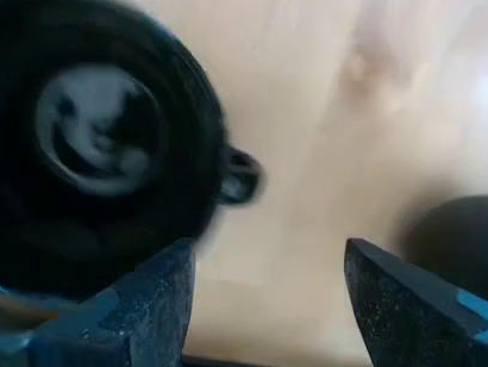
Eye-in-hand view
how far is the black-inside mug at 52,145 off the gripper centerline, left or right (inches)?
Taken left-right from the claw, the black-inside mug at 52,145 is located 4.1 in left.
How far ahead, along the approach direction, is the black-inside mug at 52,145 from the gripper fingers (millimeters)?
Along the gripper's pointing direction, the black-inside mug at 52,145 lies ahead of the fingertips by 96 mm.
